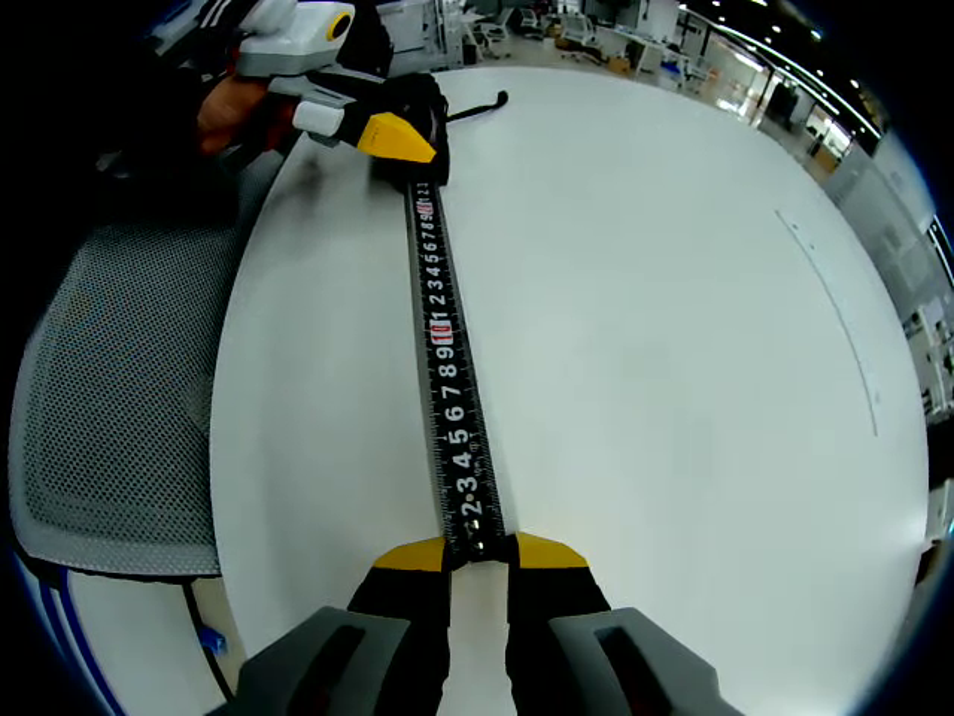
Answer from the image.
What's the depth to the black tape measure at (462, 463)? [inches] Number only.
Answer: 4.7
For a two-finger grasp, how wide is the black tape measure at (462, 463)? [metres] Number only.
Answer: 0.022
